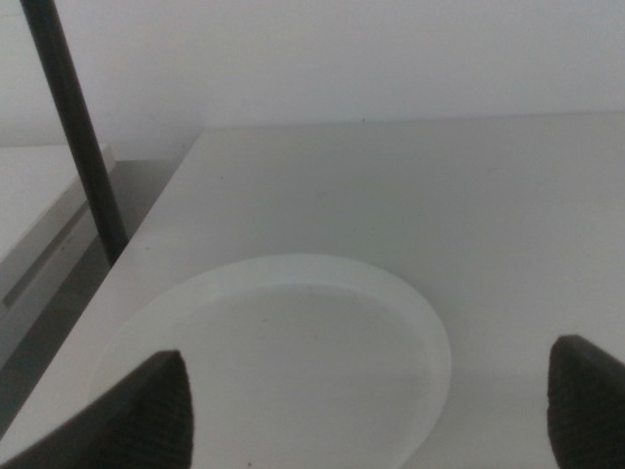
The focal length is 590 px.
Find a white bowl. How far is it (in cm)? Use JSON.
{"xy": [279, 353], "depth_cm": 33.9}
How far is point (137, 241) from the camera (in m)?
0.461
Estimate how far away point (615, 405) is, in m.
0.092
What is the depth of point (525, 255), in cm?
41.0
